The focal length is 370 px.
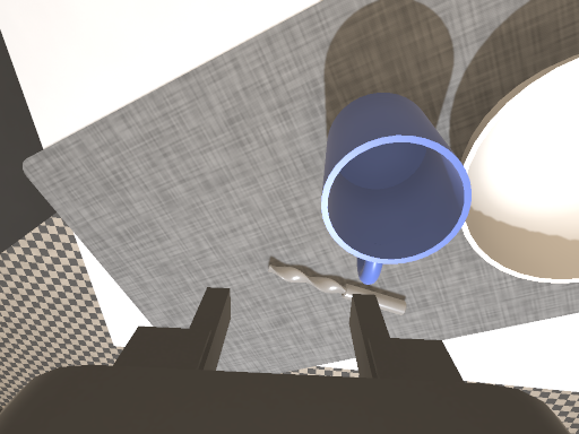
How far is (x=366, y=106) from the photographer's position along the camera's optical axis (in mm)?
203

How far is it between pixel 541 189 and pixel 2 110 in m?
0.669

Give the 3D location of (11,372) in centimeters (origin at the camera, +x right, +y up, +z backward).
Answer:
(-118.3, -66.3, -156.2)

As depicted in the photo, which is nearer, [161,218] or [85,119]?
[85,119]

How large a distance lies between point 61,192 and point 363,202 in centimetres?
23.6

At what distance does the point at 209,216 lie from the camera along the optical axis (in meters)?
0.286

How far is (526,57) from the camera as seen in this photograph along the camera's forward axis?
206 mm

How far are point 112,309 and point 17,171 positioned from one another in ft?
1.197

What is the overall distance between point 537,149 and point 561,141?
13 millimetres

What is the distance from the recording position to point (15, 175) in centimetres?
56.3

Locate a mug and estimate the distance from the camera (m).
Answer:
(390, 184), 0.250 m

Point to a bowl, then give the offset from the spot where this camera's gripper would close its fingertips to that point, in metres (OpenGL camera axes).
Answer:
(528,179), offset (0.154, 0.049, -0.134)

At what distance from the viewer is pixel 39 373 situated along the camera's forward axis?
5.057 ft

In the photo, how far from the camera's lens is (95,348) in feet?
4.624

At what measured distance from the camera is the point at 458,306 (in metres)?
0.301

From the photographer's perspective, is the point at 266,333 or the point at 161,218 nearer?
the point at 161,218

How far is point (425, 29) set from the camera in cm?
20.5

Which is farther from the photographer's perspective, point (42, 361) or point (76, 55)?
point (42, 361)

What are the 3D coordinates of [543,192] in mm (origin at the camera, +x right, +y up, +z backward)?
(166, 16, -240)
